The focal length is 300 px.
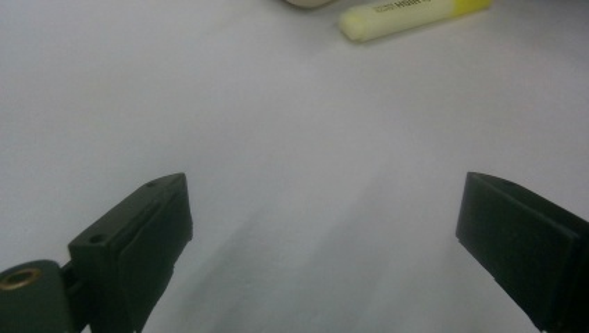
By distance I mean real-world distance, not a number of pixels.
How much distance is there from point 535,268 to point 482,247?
0.057 ft

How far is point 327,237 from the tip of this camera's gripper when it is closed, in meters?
0.03

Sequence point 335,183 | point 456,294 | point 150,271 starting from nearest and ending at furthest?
point 150,271
point 456,294
point 335,183

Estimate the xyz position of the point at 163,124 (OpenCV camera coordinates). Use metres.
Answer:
(-0.071, -0.023, 0.161)

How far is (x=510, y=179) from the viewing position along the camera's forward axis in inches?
5.76

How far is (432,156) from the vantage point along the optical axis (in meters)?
0.15

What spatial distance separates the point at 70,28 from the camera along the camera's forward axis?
0.20 metres

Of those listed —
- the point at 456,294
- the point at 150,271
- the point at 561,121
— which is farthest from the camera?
the point at 561,121

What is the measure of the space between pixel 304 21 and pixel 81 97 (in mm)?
150

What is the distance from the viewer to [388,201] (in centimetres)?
13.9

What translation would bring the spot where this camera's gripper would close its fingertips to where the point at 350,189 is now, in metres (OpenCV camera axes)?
(0.017, 0.003, 0.029)

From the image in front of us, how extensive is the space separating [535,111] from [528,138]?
0.02m

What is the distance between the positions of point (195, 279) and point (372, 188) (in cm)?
8.7

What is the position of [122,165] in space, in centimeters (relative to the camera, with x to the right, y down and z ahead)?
(-8.4, -0.1, 14.7)

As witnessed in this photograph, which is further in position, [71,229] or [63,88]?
[63,88]

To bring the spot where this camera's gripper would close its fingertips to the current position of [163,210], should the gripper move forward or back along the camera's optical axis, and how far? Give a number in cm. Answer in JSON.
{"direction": "back", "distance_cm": 3.7}

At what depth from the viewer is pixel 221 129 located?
16.0 cm

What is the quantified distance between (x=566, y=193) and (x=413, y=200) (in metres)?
0.07

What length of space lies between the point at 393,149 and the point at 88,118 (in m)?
0.16

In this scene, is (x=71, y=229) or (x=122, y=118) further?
(x=122, y=118)

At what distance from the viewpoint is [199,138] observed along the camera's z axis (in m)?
0.16

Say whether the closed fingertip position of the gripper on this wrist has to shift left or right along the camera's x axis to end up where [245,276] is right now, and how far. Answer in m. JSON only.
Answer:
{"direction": "left", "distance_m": 0.029}

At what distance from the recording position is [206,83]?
178 millimetres

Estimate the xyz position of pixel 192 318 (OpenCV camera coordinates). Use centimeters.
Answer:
(-3.8, 5.7, 11.2)

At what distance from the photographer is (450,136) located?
0.525 feet

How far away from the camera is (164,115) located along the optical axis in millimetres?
164

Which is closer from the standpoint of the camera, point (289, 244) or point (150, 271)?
point (150, 271)
